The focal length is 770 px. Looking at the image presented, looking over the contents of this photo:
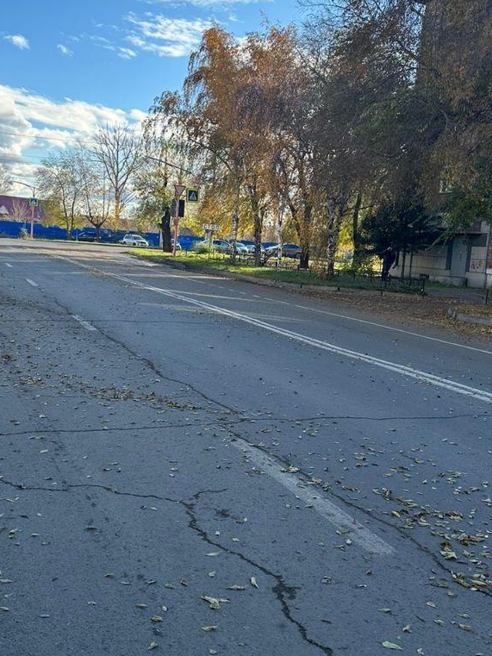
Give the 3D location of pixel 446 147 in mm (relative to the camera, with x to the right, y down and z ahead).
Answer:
(4607, -4150, 17789)

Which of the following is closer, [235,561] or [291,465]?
[235,561]

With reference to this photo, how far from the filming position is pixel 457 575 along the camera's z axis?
4280 millimetres

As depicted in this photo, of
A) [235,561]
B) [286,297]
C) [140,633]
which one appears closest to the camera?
[140,633]

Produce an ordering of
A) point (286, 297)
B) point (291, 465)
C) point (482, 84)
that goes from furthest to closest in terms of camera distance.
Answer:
point (286, 297) → point (482, 84) → point (291, 465)

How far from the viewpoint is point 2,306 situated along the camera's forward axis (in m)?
15.1

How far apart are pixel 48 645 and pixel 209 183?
1513 inches

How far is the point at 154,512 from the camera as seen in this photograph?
190 inches

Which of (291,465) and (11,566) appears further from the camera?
(291,465)

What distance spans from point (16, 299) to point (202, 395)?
31.2 feet

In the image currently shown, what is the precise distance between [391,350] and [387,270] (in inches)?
813

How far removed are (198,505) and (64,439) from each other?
69.3 inches

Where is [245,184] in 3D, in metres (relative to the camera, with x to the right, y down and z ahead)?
(-0.05, -7.04, 37.70)

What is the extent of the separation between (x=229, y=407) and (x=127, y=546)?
11.5 feet

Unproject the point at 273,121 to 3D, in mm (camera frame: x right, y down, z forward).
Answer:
(1176, -8875, 32854)

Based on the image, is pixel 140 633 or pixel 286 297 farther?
pixel 286 297

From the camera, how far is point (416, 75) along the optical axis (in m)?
19.5

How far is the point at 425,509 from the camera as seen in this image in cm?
523

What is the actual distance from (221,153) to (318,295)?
15540 mm

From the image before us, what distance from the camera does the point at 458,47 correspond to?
15984 mm

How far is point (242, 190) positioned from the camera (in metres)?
38.9

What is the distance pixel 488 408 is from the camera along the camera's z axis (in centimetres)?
861

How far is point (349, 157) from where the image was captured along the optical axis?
21988 mm
